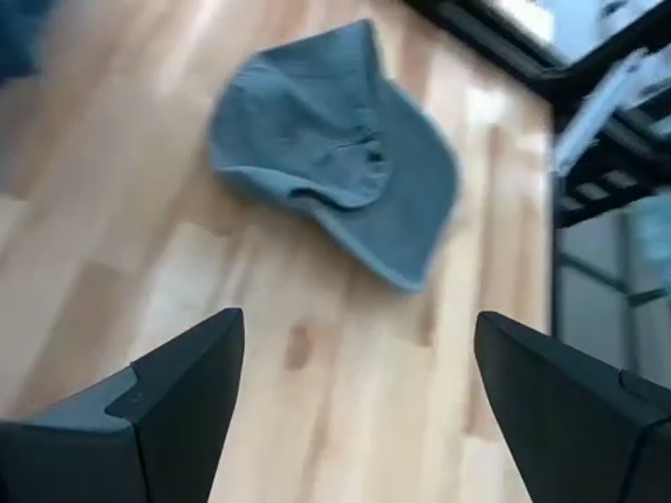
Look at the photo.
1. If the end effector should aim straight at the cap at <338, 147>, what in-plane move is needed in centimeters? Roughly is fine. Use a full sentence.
In the wrist camera view, aligning the jaws with the cap at <338, 147> takes a move of 0 cm left and 1 cm up.
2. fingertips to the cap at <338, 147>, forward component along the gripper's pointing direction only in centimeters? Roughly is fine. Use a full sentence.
Moving straight along its axis, the tool tip reaches the level of the cap at <338, 147> after 30 cm.
